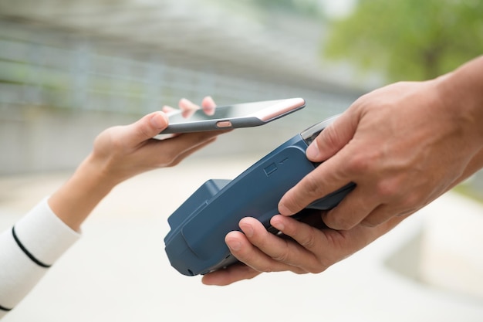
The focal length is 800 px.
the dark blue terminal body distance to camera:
66.9 cm
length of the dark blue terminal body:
18.3 cm
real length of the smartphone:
13.2 cm
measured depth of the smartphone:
73.9 cm
